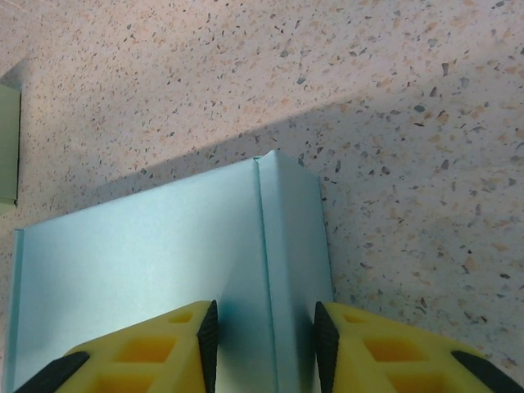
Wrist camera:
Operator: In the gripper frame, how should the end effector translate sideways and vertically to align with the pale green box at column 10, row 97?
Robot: You'd move 8.7 in left and 1.2 in up.
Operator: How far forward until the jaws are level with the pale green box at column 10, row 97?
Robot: It's 8.5 in.
